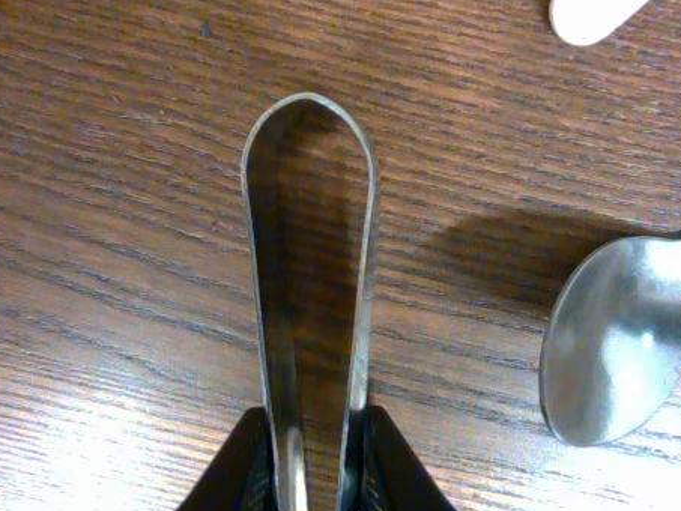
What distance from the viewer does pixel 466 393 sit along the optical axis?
9.7 centimetres

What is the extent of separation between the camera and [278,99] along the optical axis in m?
0.09

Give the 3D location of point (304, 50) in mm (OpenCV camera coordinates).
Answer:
(-7, -38, 89)

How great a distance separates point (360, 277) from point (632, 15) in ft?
0.21

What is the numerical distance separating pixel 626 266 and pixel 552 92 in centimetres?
3.4

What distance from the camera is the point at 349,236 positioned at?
0.309 ft

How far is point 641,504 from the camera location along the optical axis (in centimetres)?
9.9

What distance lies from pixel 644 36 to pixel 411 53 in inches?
1.54

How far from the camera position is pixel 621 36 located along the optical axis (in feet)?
0.28

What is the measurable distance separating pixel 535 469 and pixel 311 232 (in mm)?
66

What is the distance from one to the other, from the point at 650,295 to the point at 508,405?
33 millimetres

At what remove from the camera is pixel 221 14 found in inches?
3.52

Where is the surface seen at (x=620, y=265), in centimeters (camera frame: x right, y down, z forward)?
(5.0, 0.2, 8.9)

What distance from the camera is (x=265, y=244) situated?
95mm

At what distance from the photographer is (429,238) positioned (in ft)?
0.30

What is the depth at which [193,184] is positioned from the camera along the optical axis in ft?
0.31

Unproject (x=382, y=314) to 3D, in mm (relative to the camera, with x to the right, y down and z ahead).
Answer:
(8, 12, 96)

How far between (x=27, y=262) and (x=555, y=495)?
120 millimetres
